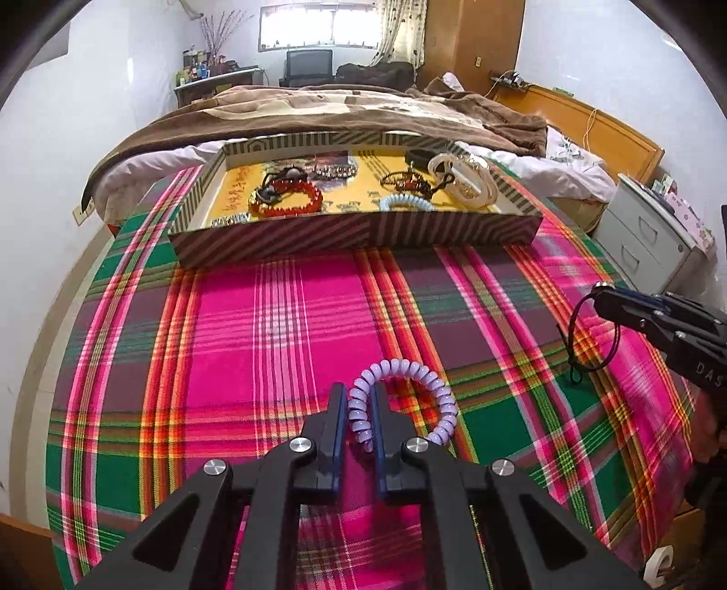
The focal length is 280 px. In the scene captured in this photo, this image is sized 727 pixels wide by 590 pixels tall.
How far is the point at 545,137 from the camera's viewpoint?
886mm

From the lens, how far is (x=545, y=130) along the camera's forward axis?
896 millimetres

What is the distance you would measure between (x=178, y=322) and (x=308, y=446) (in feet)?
0.442

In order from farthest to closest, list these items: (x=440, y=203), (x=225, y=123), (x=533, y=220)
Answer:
1. (x=225, y=123)
2. (x=440, y=203)
3. (x=533, y=220)

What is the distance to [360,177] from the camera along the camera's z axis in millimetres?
286

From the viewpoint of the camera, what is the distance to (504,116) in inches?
42.04

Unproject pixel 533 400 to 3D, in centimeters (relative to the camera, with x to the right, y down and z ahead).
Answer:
(10.3, 4.9, 13.8)

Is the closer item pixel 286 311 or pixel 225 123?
pixel 286 311

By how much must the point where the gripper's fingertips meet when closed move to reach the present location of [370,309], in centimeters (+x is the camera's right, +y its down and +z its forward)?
(0.6, -4.0, 4.2)

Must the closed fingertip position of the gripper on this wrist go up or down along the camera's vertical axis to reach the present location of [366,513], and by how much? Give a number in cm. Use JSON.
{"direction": "down", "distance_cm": 5.0}

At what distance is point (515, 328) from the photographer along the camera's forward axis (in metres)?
0.172

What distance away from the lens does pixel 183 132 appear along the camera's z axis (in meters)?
0.535

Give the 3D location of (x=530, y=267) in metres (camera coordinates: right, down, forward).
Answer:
(0.154, -0.046, 0.218)

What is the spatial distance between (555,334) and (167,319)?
275 mm

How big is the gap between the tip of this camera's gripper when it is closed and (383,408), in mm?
33

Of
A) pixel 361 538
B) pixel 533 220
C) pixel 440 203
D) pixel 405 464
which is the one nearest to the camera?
pixel 405 464

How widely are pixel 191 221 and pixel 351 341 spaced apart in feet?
0.577

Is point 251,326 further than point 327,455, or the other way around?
point 251,326

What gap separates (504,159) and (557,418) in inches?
31.99

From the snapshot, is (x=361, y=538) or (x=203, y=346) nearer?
(x=361, y=538)

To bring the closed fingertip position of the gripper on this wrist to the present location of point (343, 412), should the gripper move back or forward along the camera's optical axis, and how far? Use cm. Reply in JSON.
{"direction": "back", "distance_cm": 3.2}

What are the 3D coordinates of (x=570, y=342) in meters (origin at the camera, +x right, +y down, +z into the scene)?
(0.152, 0.018, 0.160)

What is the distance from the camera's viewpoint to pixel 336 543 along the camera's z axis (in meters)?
0.089

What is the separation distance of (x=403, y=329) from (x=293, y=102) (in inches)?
42.83

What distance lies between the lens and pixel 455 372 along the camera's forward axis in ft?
0.486

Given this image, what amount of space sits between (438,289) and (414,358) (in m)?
0.061

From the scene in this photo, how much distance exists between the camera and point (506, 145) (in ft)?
2.537
